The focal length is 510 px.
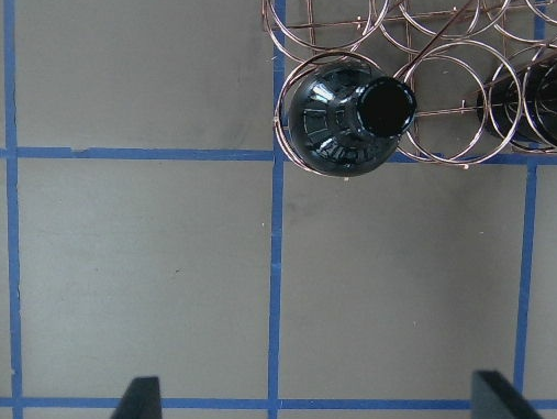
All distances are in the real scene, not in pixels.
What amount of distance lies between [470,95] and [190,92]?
255 mm

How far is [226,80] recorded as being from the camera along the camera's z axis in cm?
45.7

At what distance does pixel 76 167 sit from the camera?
0.464m

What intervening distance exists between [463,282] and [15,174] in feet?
1.402

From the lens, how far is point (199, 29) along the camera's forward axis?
45.1cm

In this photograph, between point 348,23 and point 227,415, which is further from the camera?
point 227,415

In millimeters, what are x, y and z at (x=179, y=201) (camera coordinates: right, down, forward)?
(-91, -7, 470)

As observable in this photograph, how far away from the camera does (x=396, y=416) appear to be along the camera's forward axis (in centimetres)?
49.8

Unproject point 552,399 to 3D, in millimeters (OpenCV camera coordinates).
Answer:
(266, 185, 498)

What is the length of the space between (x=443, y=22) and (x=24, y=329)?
48.1 cm

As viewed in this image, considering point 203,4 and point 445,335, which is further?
point 445,335

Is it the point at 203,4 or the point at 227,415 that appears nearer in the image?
the point at 203,4

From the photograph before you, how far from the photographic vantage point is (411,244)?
1.565 ft

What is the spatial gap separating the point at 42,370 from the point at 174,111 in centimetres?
27.6

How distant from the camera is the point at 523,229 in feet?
1.564

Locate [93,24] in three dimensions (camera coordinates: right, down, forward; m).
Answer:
(-0.165, -0.165, 0.449)

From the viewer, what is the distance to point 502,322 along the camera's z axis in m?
0.487

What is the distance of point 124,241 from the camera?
0.473 meters

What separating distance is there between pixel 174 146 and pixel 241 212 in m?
0.086

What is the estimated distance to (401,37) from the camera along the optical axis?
456 mm

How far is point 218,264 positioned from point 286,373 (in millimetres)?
124
